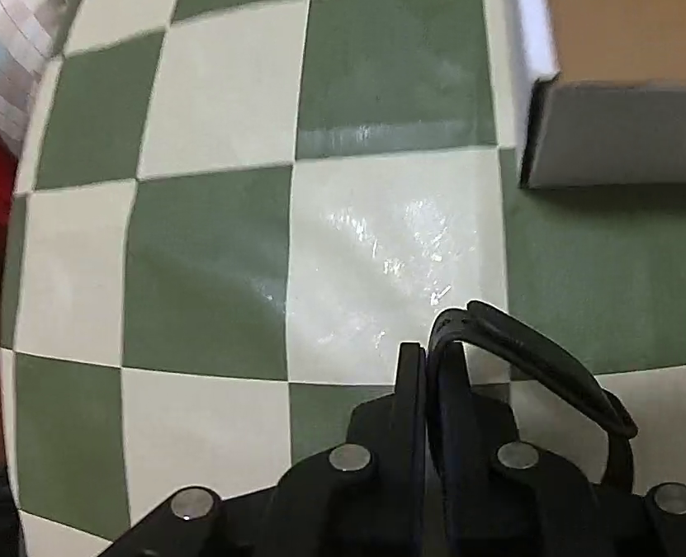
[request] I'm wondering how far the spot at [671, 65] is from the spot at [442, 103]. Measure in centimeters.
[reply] 10.6 centimetres
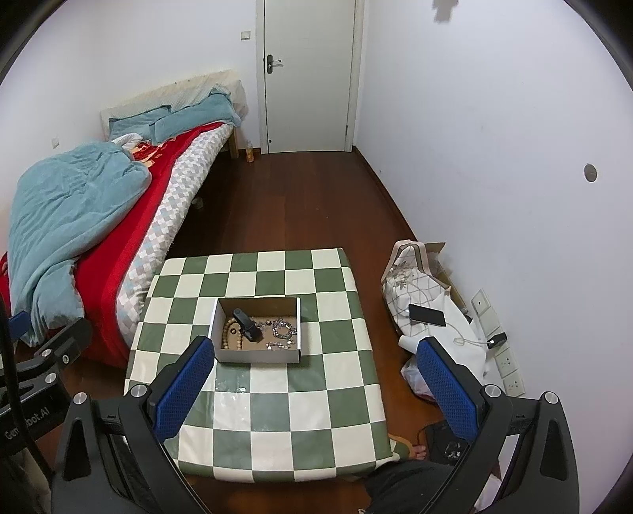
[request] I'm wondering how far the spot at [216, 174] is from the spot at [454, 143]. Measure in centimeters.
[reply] 186.3 centimetres
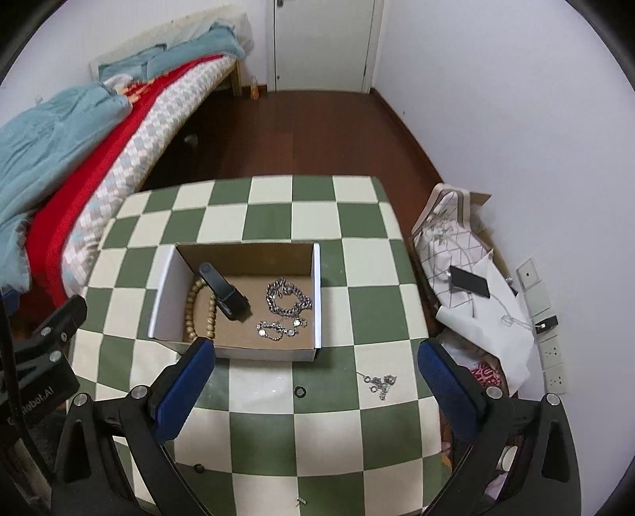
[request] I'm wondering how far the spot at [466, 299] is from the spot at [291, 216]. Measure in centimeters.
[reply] 52.4 centimetres
